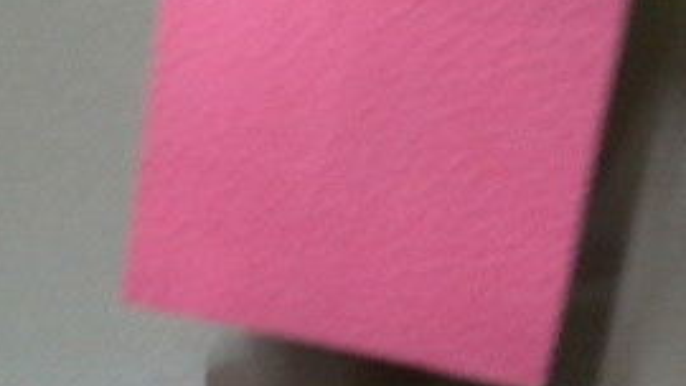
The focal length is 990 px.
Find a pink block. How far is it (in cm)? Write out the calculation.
Position in the image: (382, 92)
Opposite edges: (154, 82), (590, 167)
Size in the image = √((590 − 154)² + (167 − 82)²) = 444 px
Real size ≈ 5.8 cm
Depth = focal length × real size / size in the image = 990 × 5.8 / 444 = 12.9 cm
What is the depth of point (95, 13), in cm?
18.6
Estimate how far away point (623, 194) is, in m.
0.180
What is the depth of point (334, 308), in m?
0.132
